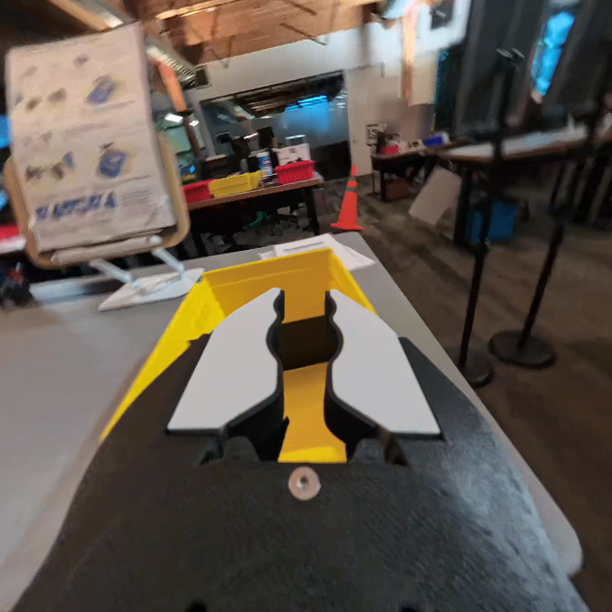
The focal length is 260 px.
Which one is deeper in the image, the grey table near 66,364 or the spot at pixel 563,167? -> The more distant is the spot at pixel 563,167.
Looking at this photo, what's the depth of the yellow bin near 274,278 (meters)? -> Estimated at 0.414 m.
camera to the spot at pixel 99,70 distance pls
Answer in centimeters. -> Close to 52.3 cm.
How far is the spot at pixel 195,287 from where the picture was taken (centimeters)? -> I'd estimate 36.4 cm.
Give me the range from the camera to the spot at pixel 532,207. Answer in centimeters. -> 278.7 cm.
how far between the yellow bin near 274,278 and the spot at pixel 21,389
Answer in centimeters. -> It's about 42.5 cm.
